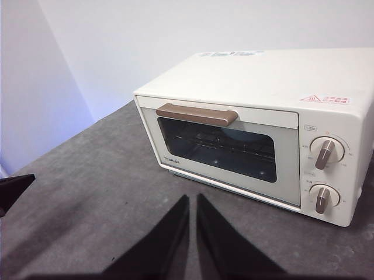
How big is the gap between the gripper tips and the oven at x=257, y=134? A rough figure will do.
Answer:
25 centimetres.
